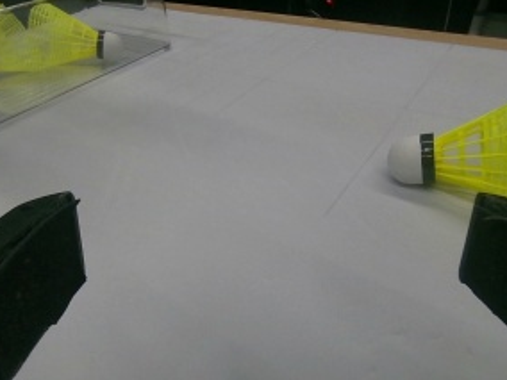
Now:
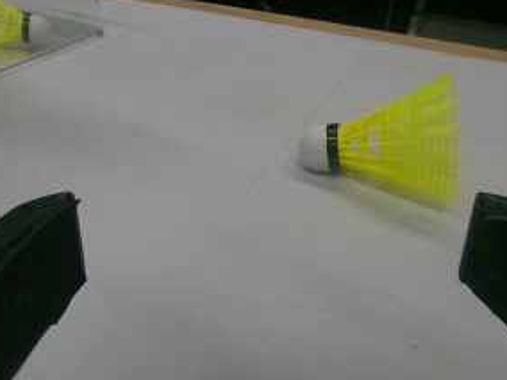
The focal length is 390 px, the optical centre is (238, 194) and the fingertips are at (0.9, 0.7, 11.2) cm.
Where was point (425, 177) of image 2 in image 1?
out of view
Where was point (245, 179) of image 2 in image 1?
[330, 192]
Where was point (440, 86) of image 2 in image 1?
out of view
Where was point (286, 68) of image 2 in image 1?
[358, 76]
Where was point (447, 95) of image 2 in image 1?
out of view
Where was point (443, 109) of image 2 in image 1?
out of view
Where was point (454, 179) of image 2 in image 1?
out of view
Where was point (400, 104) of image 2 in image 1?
out of view
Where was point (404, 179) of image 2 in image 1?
out of view
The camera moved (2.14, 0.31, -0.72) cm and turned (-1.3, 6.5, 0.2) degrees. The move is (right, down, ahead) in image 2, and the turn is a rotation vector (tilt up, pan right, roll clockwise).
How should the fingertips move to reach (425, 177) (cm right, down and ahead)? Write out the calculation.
Match in image 1: out of view, so can't triangulate
Estimated depth ≈ 18.8 cm
Right of the camera = (x − centre x) × depth ÷ focal length = (425 − 238) × 18.8 ÷ 390 = 9.0 cm
Down from the camera = (y − centre y) × depth ÷ focal length = (177 − 194) × 18.8 ÷ 390 = -0.8 cm
Offset = (right, down, depth) − fingertips = (9.0, -0.8, 18.8) − (0.9, 0.7, 11.2) = (8.1, -1.5, 7.6) cm
Would the fingertips close on that exact spot? no
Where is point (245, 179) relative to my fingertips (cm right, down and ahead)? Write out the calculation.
Match in image 1: (330, 192)
Lens distortion: small
With the camera's turn undone = (330, 192) rotated by (1.3, -6.5, -0.2) degrees = (284, 183)
Parallax in x = 284 − 245 = 39 px
Pixels from centre = 284 − 238 = 46 px
Depth = (focal length × move right − pixels from centre × move ahead) ÷ parallax = (390 × 2.14 − 46 × (-0.72)) ÷ 39 = (834.6 − (-33.12)) ÷ 39 = 867.72 ÷ 39 = 22.2 cm
Right of the camera = (x − centre x) × depth ÷ focal length = (245 − 238) × 22.2 ÷ 390 = 0.4 cm
Down from the camera = (y − centre y) × depth ÷ focal length = (179 − 194) × 22.2 ÷ 390 = -0.9 cm
Offset = (right, down, depth) − fingertips = (0.4, -0.9, 22.2) − (0.9, 0.7, 11.2) = (-0.5, -1.6, 11.0) cm
Would the fingertips close on that exact spot? no
